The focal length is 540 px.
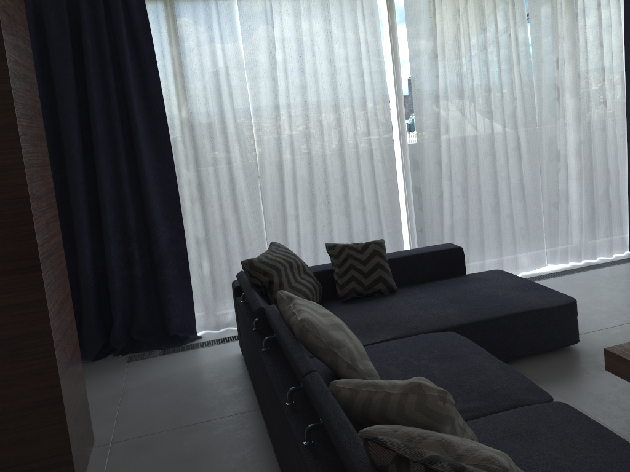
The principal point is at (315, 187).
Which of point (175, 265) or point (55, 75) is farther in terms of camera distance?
point (175, 265)

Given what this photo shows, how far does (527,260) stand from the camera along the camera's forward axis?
15.4 feet

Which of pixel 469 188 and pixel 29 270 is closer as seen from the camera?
pixel 29 270

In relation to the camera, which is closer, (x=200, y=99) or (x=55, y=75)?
(x=55, y=75)

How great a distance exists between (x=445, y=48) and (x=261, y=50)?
1.50 meters

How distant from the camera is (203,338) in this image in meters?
3.99

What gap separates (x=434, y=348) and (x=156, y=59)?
272 centimetres

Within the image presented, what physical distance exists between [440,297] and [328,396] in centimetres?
180

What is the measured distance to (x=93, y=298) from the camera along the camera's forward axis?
3.77m

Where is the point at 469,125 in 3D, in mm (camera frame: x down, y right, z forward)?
(-516, 1270, 4479)

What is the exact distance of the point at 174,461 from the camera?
2.48m

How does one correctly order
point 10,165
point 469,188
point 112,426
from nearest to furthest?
point 10,165 → point 112,426 → point 469,188

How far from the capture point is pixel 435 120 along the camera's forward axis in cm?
434

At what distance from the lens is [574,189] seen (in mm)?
4764

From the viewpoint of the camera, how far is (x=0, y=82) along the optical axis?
2107 millimetres

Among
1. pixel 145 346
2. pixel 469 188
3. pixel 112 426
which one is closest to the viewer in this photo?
pixel 112 426

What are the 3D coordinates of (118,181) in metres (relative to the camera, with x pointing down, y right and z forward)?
(-0.04, -1.37, 3.78)

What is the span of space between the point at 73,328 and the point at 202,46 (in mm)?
2185

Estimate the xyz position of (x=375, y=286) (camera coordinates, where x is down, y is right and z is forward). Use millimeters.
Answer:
(630, 387, 3469)

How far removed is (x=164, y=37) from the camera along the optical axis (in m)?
3.88

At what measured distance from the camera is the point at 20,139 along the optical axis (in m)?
2.14

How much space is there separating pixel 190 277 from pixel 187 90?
1358 millimetres

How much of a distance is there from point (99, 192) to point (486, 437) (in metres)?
2.90
